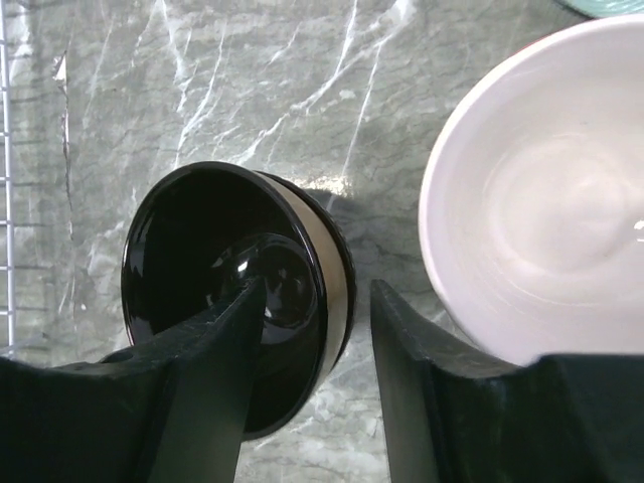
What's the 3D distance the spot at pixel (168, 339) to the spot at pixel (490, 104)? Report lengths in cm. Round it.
12 cm or so.
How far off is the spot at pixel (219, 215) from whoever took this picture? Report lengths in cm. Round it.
Roughly 20 cm.
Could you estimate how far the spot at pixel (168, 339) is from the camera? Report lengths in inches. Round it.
Roughly 3 in.
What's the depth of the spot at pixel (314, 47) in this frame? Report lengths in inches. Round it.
Approximately 9 in.
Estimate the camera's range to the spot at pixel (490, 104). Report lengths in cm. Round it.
13 cm.
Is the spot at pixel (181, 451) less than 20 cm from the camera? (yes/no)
yes
